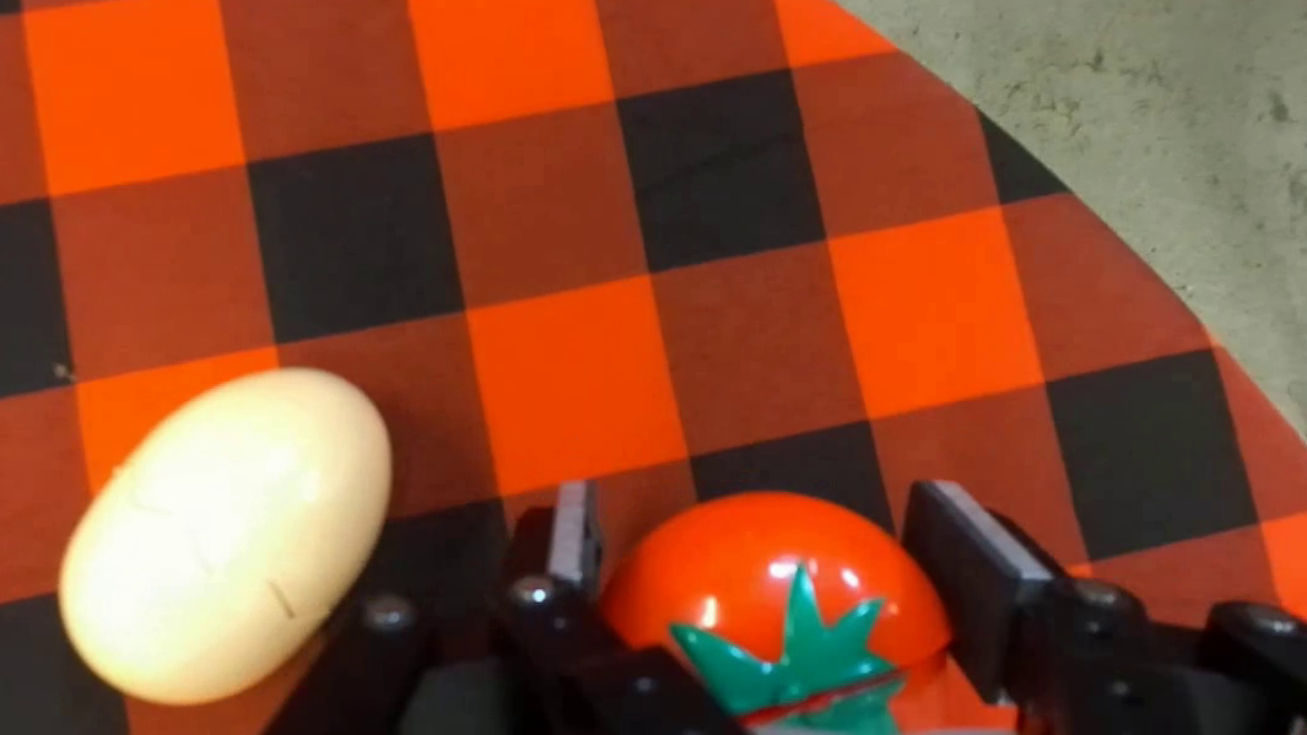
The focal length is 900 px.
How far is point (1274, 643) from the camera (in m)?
0.110
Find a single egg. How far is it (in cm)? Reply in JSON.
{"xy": [227, 542], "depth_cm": 15.0}
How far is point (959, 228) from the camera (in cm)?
20.1
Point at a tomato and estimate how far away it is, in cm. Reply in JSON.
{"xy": [779, 567], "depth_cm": 14.1}
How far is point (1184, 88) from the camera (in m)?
0.994
